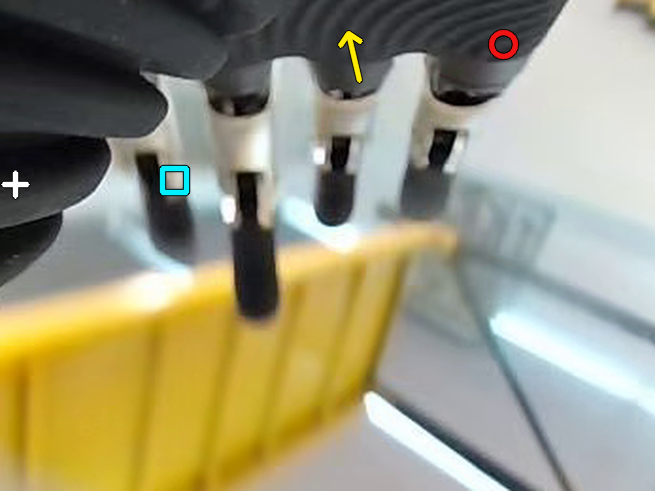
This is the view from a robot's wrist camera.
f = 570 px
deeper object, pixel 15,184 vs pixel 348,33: Pixel 348,33.
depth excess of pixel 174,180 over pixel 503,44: 7 centimetres.
